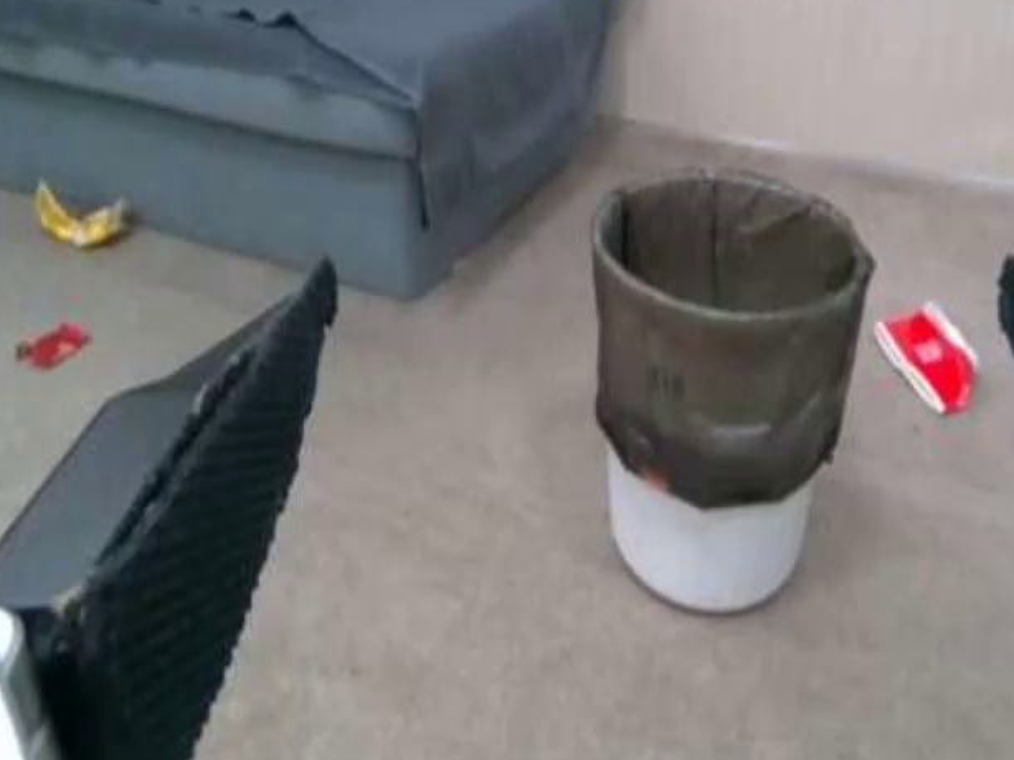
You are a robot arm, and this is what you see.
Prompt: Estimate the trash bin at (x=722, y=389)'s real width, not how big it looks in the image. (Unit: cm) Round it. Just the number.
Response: 23

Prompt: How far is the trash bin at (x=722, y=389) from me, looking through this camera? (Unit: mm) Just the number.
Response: 710

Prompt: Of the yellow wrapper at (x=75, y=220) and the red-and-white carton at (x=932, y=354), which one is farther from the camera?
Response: yellow wrapper

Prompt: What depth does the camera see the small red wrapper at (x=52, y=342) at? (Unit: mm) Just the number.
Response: 1092

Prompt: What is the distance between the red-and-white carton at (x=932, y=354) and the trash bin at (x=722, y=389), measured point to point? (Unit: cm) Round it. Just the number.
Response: 55

